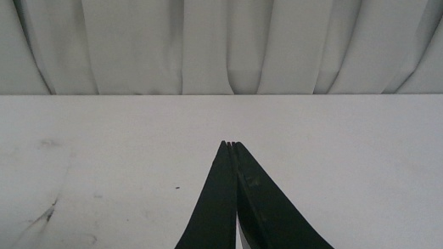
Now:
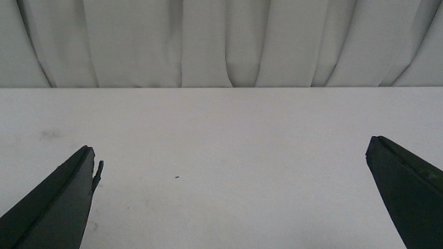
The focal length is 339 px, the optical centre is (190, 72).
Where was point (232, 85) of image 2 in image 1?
[234, 92]
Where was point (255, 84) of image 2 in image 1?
[257, 91]
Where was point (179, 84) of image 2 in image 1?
[180, 91]
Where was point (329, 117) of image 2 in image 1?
[332, 126]
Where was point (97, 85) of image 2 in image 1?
[96, 92]
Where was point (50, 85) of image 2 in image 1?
[49, 92]
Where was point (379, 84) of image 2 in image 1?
[383, 91]
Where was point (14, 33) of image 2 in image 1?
[12, 40]
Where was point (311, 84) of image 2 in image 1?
[314, 91]
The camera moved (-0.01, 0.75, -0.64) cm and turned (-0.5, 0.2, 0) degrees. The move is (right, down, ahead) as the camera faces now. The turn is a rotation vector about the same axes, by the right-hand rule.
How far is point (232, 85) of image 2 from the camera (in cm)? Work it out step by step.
Same point in image 1: (234, 92)
Lens distortion: small
Without the rotation = (234, 92) rotated by (0.5, -0.2, 0) degrees = (233, 89)
Parallax in y = 89 − 85 = 4 px, too small to triangulate
Depth ≈ 59.2 cm
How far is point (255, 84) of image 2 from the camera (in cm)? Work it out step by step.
Same point in image 1: (257, 91)
Lens distortion: small
Without the rotation = (257, 91) rotated by (0.5, -0.2, 0) degrees = (256, 88)
Parallax in y = 88 − 84 = 4 px, too small to triangulate
Depth ≈ 58.6 cm
